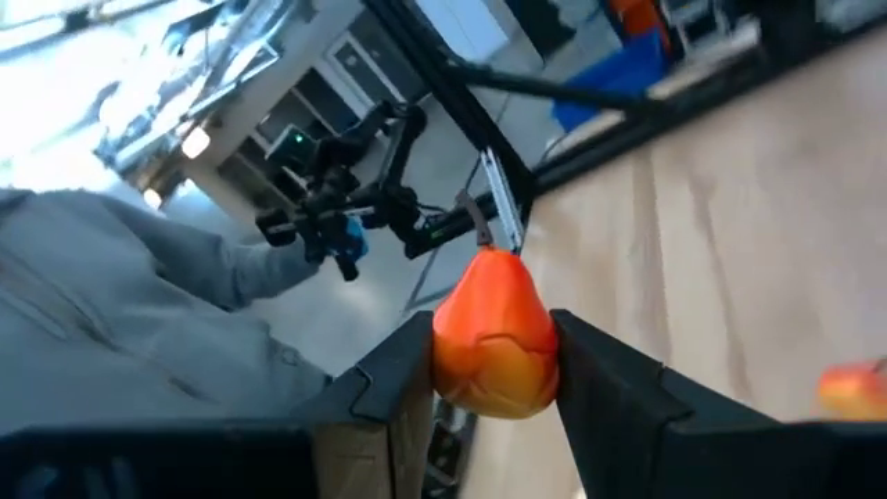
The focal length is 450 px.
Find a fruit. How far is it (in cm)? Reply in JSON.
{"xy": [496, 373], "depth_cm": 8.5}
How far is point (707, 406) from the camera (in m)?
0.060
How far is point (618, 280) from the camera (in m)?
0.437
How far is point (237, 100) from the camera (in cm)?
475.1
